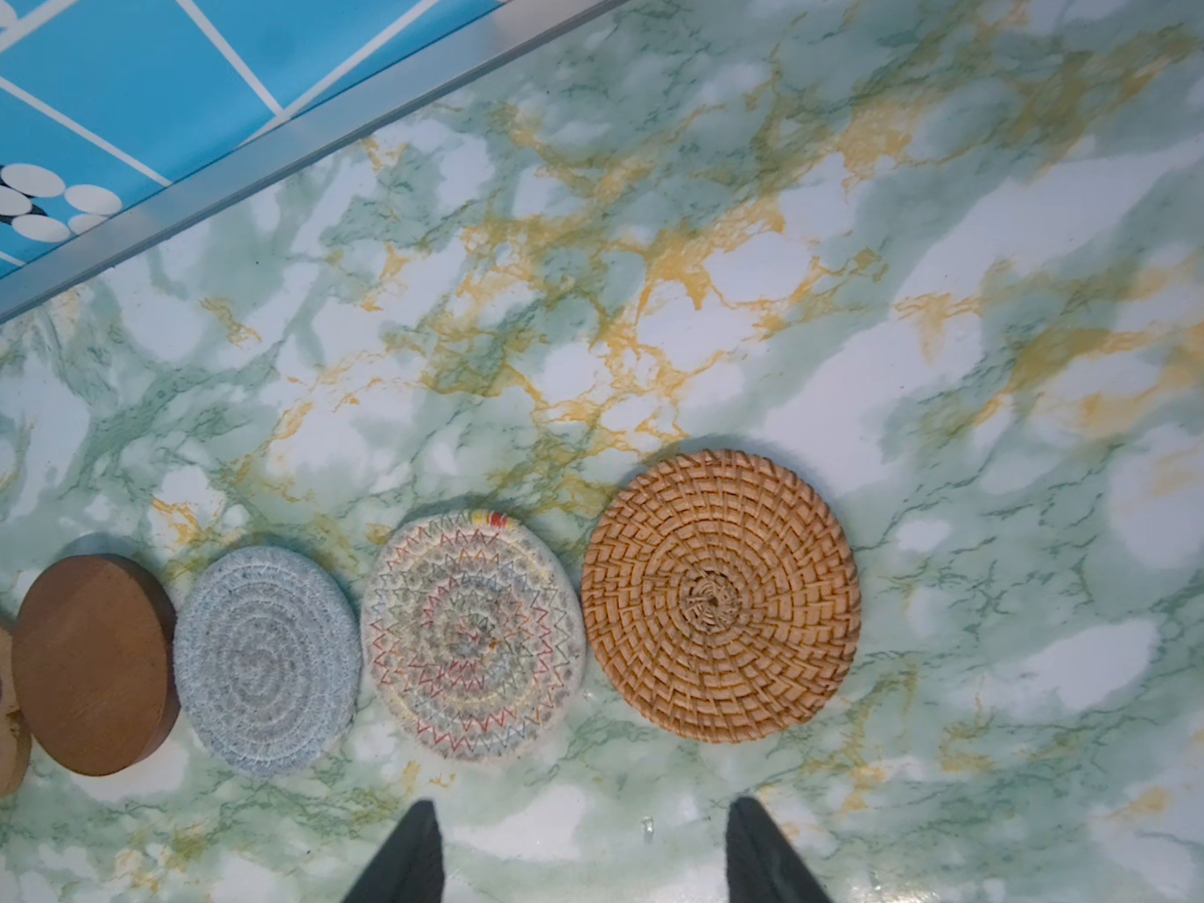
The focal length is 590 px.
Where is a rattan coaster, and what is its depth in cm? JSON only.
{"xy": [718, 582], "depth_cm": 22.7}
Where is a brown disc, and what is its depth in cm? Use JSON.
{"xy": [93, 629], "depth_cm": 29.8}
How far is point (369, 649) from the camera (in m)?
0.263
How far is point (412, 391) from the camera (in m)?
0.264
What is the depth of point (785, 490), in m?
0.219
